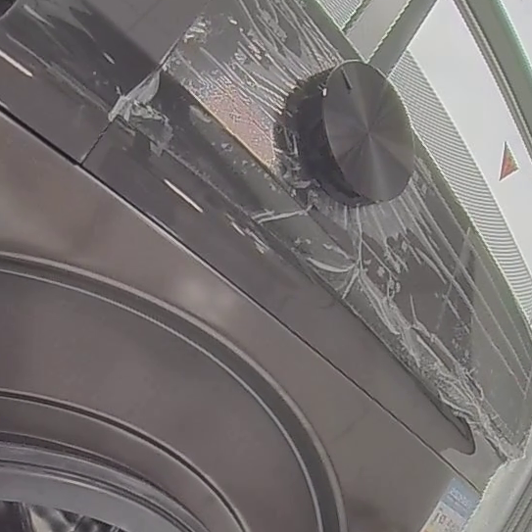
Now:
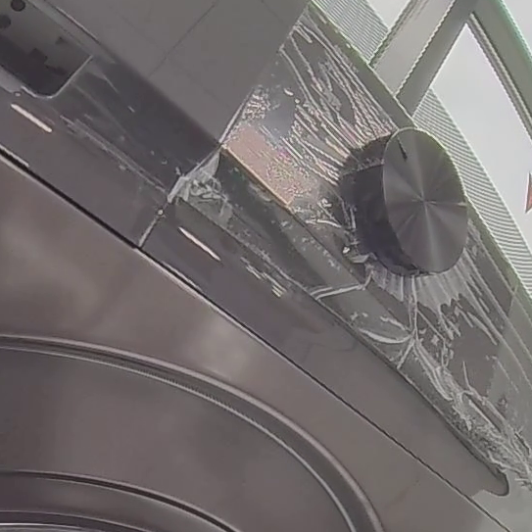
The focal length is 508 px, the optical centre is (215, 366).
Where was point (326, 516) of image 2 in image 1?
[273, 446]
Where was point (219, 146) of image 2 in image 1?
[160, 68]
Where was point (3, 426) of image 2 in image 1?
out of view
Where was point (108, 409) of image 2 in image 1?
[50, 324]
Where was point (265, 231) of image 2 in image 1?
[206, 154]
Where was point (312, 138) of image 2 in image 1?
[256, 66]
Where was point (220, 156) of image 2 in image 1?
[161, 77]
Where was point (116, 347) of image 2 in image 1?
[57, 262]
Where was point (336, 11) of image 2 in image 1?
out of view
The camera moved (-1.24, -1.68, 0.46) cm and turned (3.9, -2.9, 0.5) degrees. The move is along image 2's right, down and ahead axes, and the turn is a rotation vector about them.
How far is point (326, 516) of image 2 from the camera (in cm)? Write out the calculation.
In image 1: (273, 446)
Lens distortion: too large to triangulate
Estimated depth ~ 23.1 cm
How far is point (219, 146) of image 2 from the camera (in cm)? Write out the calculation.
In image 1: (160, 68)
Lens distortion: too large to triangulate
Estimated depth ~ 15.1 cm
